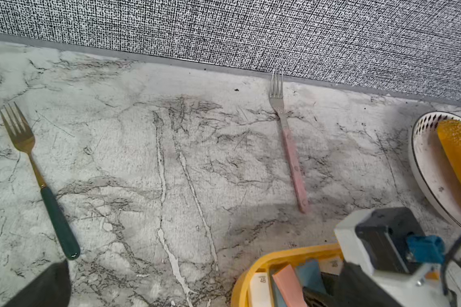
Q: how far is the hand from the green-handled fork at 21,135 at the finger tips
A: Close to 32 cm.
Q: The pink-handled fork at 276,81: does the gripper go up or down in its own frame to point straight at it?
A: You'd move down.
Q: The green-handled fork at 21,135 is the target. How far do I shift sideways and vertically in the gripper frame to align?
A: Go 21 cm left and 8 cm down.
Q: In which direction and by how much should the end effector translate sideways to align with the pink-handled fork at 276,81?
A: 13 cm right, approximately.
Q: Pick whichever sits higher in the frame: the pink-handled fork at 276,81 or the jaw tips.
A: In the frame, the pink-handled fork at 276,81 appears higher than the jaw tips.
